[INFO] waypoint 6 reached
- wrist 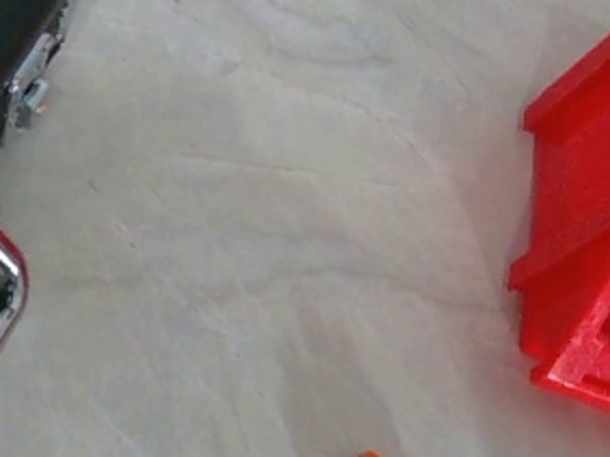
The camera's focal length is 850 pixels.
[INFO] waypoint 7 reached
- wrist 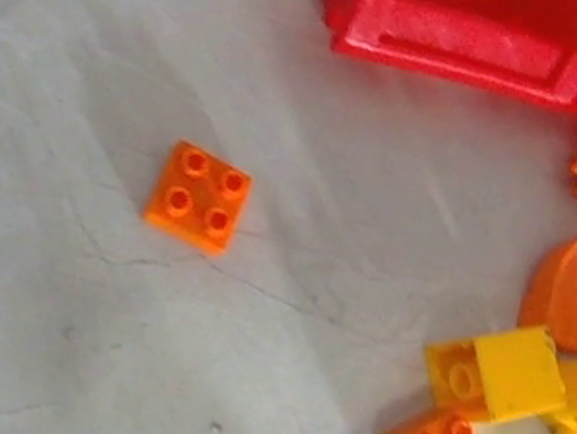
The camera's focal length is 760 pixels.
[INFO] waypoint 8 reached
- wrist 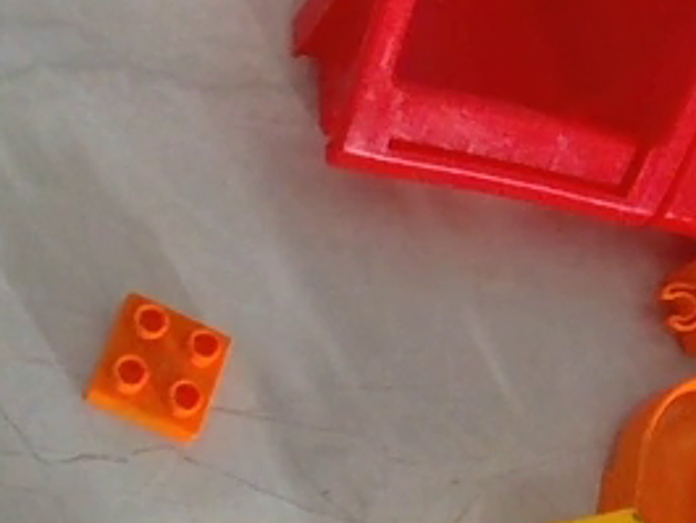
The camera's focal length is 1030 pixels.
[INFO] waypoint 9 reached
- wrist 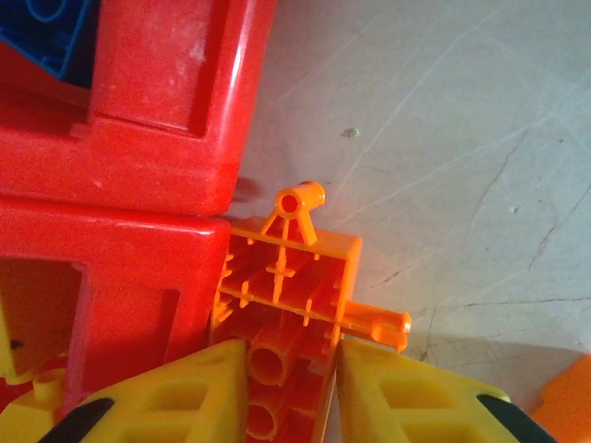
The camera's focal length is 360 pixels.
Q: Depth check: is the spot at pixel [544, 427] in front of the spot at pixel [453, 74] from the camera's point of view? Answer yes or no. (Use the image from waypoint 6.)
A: Yes
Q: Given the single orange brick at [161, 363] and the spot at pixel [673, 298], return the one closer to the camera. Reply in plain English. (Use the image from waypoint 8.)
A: Checking the single orange brick at [161, 363] against the spot at pixel [673, 298], the one with less depth is the single orange brick at [161, 363].
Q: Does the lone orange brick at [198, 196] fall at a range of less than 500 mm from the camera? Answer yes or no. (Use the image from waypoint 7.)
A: Yes
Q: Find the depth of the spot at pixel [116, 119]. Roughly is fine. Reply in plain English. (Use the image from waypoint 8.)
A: The picture puts the spot at pixel [116, 119] at a depth of 312 mm.
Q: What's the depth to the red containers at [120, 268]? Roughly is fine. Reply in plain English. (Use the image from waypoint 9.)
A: The depth of the red containers at [120, 268] is 69 mm.
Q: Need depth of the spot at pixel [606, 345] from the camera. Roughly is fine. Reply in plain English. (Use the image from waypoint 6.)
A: The spot at pixel [606, 345] lies at roughly 327 mm from the camera.
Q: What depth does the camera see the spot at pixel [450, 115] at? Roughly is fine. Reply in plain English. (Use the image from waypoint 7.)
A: Relative to the camera, the spot at pixel [450, 115] sits at a depth of 351 mm.
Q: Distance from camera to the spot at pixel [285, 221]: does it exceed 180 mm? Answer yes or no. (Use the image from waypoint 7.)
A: Yes
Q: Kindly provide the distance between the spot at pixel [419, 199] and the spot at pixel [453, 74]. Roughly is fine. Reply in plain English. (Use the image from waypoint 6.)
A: The distance from the spot at pixel [419, 199] to the spot at pixel [453, 74] is 80 mm.
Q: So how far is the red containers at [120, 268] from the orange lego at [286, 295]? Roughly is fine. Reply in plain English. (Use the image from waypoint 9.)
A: Taking depth into account, the red containers at [120, 268] and the orange lego at [286, 295] are 36 mm apart.
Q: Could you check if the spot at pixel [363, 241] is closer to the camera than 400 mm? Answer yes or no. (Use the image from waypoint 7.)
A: Yes
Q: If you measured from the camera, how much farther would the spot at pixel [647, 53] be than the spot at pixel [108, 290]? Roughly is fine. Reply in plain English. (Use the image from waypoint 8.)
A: From the viewpoint, the spot at pixel [647, 53] is farther than the spot at pixel [108, 290] by approximately 67 mm.
